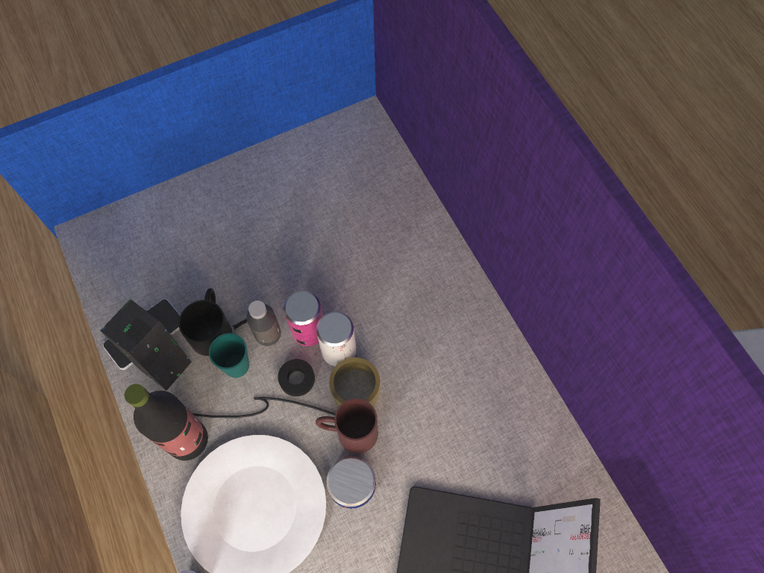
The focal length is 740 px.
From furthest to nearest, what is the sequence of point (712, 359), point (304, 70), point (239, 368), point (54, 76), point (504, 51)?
point (54, 76), point (304, 70), point (239, 368), point (504, 51), point (712, 359)

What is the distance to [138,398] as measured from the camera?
106.5 centimetres

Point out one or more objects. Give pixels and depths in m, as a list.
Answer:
- can [351, 482]: 1.274 m
- bottle [263, 323]: 1.326 m

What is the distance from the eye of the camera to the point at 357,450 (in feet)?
4.273

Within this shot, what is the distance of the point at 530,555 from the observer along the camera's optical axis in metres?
1.240

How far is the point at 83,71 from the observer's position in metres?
2.700

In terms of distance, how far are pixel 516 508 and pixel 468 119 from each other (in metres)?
0.665

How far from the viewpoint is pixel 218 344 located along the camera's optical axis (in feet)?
4.414

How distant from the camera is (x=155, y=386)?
54.46 inches

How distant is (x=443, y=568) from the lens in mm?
1238

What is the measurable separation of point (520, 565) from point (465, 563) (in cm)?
9.1

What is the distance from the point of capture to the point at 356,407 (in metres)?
1.304

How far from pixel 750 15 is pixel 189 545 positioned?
2712 millimetres

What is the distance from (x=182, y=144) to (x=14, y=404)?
916 millimetres

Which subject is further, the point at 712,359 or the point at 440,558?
the point at 440,558

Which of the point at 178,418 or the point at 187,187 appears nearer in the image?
the point at 178,418

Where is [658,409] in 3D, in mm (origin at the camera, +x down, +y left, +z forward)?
(171, -382, 1024)

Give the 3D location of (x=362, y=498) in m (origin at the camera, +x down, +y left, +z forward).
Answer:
(0.361, 0.034, 1.264)
